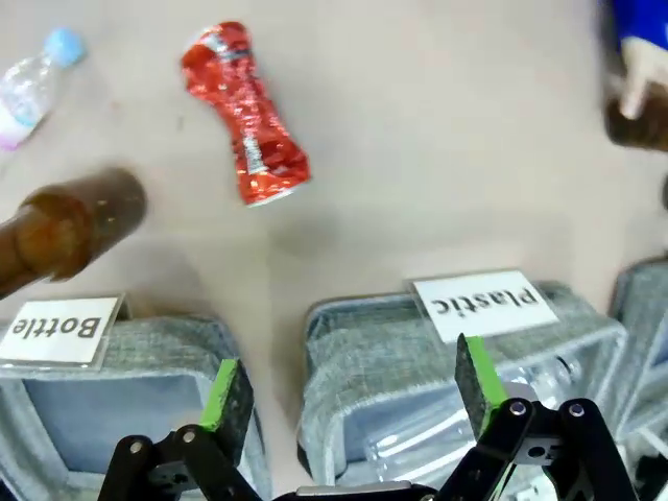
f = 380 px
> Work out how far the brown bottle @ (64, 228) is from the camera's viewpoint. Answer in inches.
6.1
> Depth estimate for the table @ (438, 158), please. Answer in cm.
29.4
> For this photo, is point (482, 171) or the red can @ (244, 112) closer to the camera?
red can @ (244, 112)
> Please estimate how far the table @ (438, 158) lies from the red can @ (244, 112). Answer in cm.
15.9
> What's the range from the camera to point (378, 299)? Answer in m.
0.318
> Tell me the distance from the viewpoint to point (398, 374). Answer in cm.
23.3
